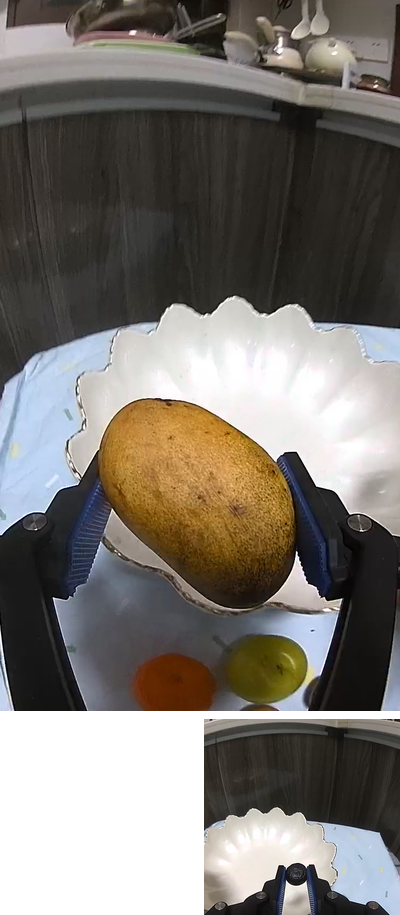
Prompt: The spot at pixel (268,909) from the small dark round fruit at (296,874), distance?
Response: around 2.0 in

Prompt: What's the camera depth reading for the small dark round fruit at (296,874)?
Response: around 4.2 in

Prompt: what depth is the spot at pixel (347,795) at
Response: around 20.4 in

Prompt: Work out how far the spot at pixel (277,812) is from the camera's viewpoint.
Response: around 13.2 in

